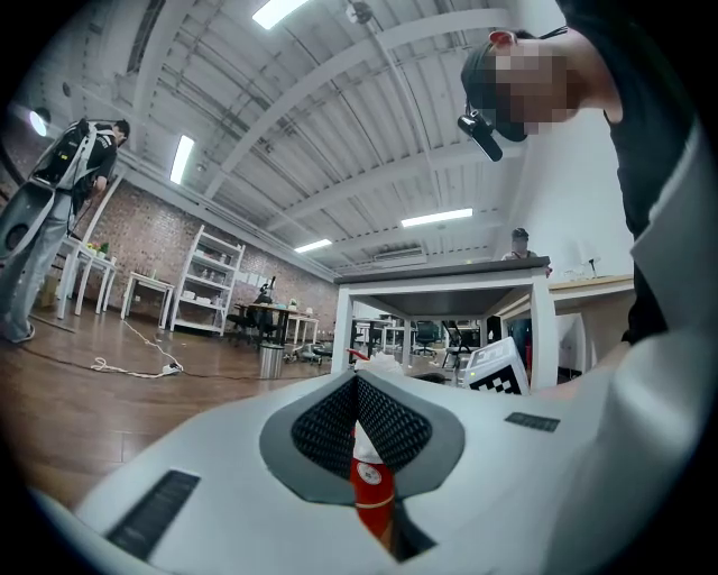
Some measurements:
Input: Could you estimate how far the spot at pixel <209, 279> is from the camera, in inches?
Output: 109.7 in from the camera.
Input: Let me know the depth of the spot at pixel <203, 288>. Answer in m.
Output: Estimated at 2.875 m.
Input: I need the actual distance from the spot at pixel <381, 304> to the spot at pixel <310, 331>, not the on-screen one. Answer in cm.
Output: About 492.2 cm apart.
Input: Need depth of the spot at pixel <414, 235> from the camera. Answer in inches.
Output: Somewhere near 146.3 in.
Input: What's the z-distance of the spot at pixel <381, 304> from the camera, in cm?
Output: Close to 111.9 cm.
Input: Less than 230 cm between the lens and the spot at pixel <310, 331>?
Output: no
